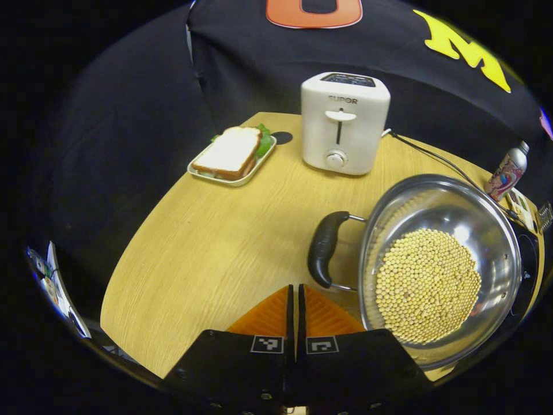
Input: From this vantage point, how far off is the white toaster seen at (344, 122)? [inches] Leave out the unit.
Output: 7.7
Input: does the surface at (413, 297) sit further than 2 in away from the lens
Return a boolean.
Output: true
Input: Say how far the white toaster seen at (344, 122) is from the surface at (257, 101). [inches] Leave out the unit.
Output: 16.4
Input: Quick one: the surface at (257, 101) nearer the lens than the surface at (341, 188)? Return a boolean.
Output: false
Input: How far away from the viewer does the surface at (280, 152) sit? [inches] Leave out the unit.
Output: 12.8
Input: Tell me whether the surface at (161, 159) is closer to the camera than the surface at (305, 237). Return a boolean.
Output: false
